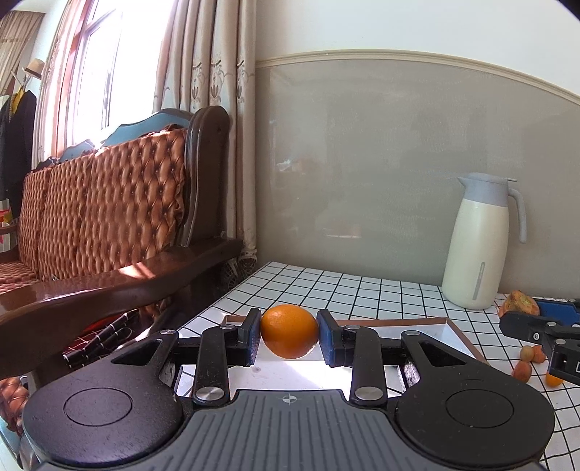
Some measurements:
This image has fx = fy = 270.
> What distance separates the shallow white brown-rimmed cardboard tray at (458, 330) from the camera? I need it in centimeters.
I'd estimate 31.8 cm.
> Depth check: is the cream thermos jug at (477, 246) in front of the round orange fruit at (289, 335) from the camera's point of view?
No
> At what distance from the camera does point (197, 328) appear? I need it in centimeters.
Maybe 39.4 cm.
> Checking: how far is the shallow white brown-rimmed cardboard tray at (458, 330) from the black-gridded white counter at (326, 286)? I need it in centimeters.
Best guess: 30.3 cm.
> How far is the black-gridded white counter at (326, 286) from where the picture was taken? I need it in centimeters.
Roughly 57.4 cm from the viewpoint.
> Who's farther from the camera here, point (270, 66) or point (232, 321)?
It would be point (270, 66).
